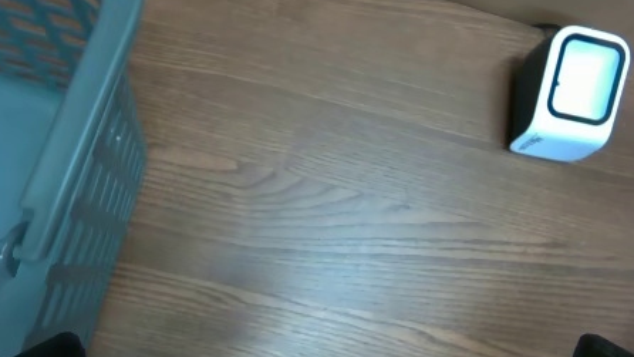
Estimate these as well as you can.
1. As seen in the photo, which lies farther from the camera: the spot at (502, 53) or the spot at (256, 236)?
the spot at (502, 53)
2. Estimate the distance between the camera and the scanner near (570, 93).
46.6 centimetres
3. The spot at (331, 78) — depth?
50.8 centimetres
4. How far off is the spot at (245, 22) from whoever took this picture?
50.7 centimetres
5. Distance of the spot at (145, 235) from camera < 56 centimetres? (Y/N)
Y
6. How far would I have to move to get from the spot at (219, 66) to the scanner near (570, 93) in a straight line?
36.2 centimetres
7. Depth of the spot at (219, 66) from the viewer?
49.2 centimetres
